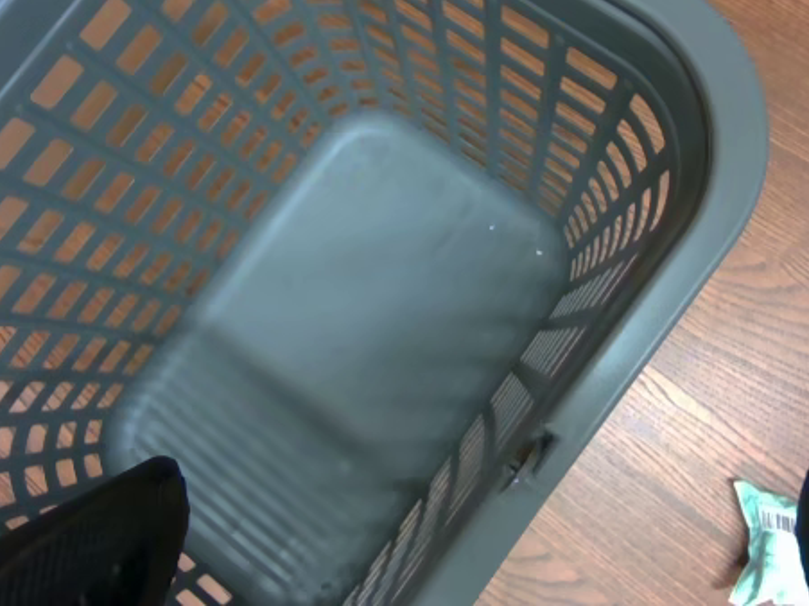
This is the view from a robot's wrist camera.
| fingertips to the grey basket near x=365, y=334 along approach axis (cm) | 32.3 |
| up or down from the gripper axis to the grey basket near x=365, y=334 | down |
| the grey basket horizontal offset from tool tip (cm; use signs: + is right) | -9.2 |
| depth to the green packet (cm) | 8.9 |
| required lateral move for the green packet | right |
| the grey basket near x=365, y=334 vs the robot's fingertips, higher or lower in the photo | higher |
